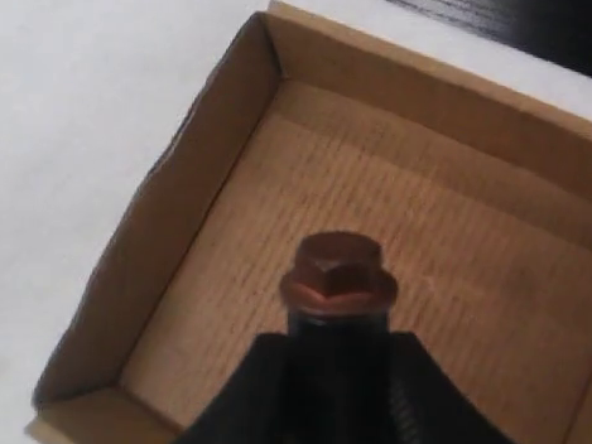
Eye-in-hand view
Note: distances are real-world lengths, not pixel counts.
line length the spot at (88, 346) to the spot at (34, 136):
10 centimetres
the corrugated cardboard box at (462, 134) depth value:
22 centimetres
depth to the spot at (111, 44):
26 centimetres
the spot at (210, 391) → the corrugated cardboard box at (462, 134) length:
13 centimetres
